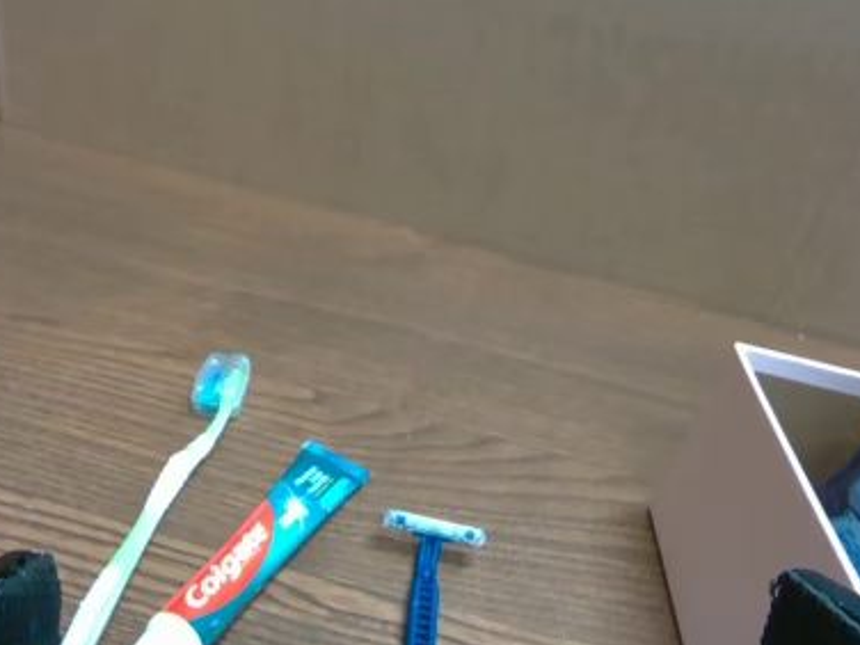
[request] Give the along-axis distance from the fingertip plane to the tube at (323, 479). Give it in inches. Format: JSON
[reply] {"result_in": 8.0}
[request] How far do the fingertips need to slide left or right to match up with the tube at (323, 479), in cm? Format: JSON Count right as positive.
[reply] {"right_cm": -3.8}
